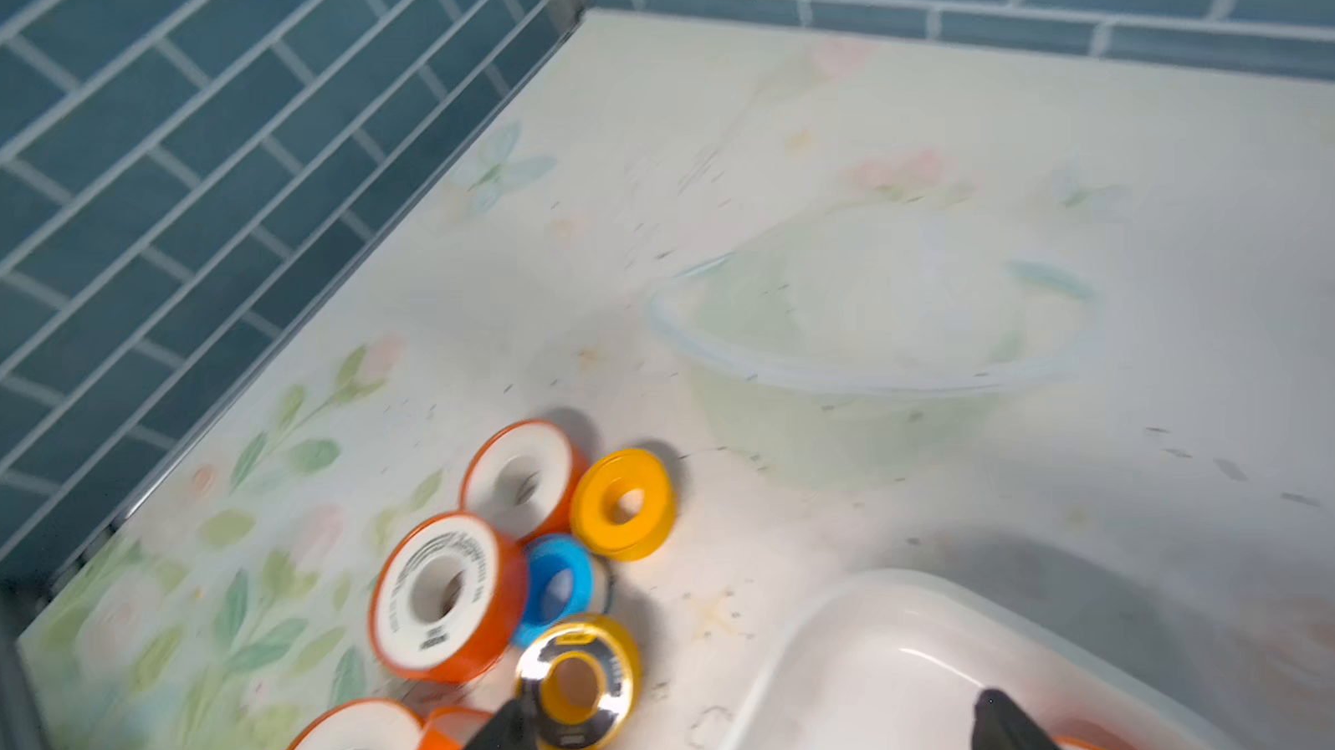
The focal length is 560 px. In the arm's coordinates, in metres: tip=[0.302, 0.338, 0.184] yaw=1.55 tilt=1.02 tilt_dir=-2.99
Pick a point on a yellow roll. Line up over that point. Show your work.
Yellow roll: at (627, 472)
Where the gripper would land: (852, 743)
Offset right in the picture ~ -0.114 m
Offset up in the picture ~ 0.124 m
Picture right, in the arm's axes = (cos(yaw), sin(yaw)) = (cos(1.55), sin(1.55)) = (0.021, 1.000)
Picture up, in the arm's axes = (-sin(yaw), cos(yaw)) = (-1.000, 0.021)
Move = offset right * picture right + offset up * picture up = -0.114 * (0.021, 1.000) + 0.124 * (-1.000, 0.021) = (-0.126, -0.111) m
Target = tip + move = (0.302, 0.338) + (-0.126, -0.111) = (0.176, 0.227) m
Distance to move = sqrt((-0.126)**2 + (-0.111)**2) = 0.168 m
Lined up already (within 0.02 m)? 0.168 >= 0.02, so no
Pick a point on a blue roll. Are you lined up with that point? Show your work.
Blue roll: at (566, 570)
Where the gripper would land: (852, 743)
Offset right in the picture ~ -0.144 m
Offset up in the picture ~ 0.074 m
Picture right, in the arm's axes = (cos(yaw), sin(yaw)) = (cos(1.55), sin(1.55)) = (0.021, 1.000)
Picture up, in the arm's axes = (-sin(yaw), cos(yaw)) = (-1.000, 0.021)
Move = offset right * picture right + offset up * picture up = -0.144 * (0.021, 1.000) + 0.074 * (-1.000, 0.021) = (-0.077, -0.142) m
Target = tip + move = (0.302, 0.338) + (-0.077, -0.142) = (0.225, 0.196) m
Distance to move = sqrt((-0.077)**2 + (-0.142)**2) = 0.162 m
Lined up (within 0.02 m)? 0.162 >= 0.02, so no
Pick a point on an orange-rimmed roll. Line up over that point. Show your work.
Orange-rimmed roll: at (477, 570)
Where the gripper would land: (852, 743)
Offset right in the picture ~ -0.173 m
Offset up in the picture ~ 0.067 m
Picture right, in the arm's axes = (cos(yaw), sin(yaw)) = (cos(1.55), sin(1.55)) = (0.021, 1.000)
Picture up, in the arm's axes = (-sin(yaw), cos(yaw)) = (-1.000, 0.021)
Move = offset right * picture right + offset up * picture up = -0.173 * (0.021, 1.000) + 0.067 * (-1.000, 0.021) = (-0.071, -0.172) m
Target = tip + move = (0.302, 0.338) + (-0.071, -0.172) = (0.231, 0.166) m
Distance to move = sqrt((-0.071)**2 + (-0.172)**2) = 0.186 m
Lined up already (within 0.02 m)? 0.186 >= 0.02, so no
